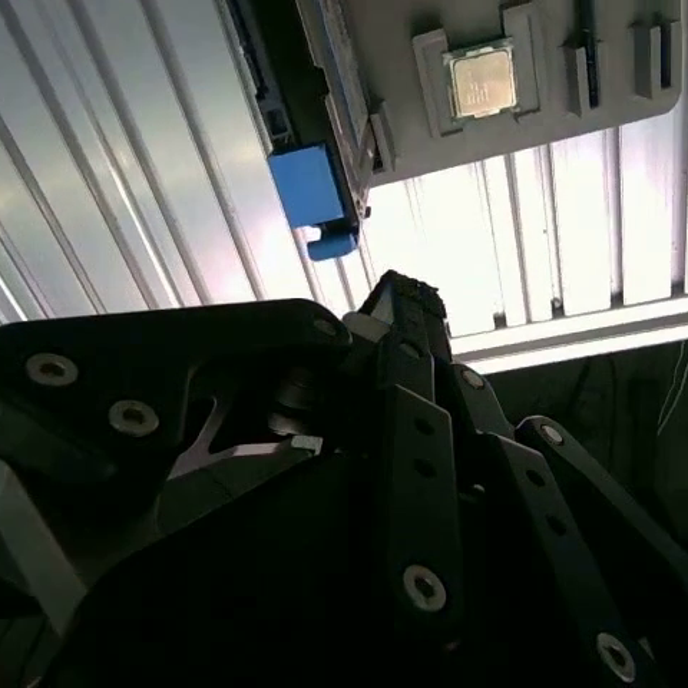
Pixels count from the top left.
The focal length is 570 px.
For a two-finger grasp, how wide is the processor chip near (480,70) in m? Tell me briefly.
The processor chip near (480,70) is approximately 0.033 m in width.
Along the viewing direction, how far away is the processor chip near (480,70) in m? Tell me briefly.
The processor chip near (480,70) sits 0.300 m from the camera.
